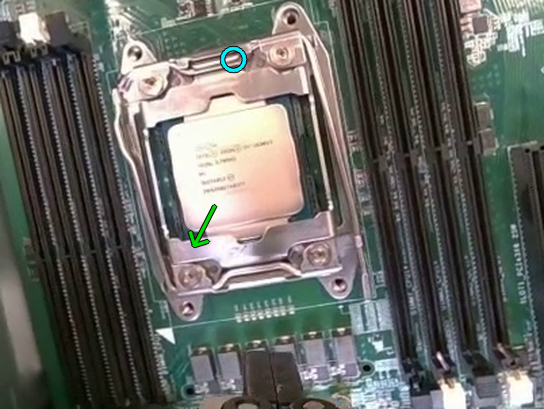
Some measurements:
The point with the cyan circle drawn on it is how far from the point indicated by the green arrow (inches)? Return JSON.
{"answer_in": 2.6}
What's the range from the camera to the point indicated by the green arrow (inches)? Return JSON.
{"answer_in": 7.3}
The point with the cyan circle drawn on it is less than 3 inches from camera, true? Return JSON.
{"answer": false}
